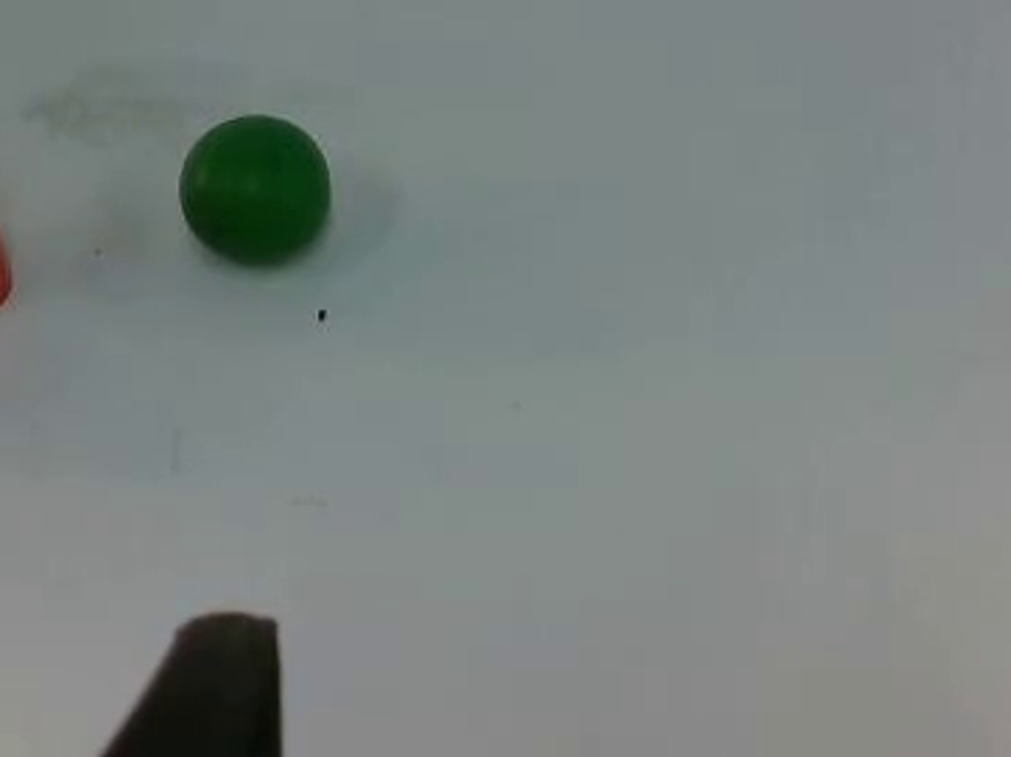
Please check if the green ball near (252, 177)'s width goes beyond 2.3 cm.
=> yes
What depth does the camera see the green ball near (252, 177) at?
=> 19.2 in, roughly.
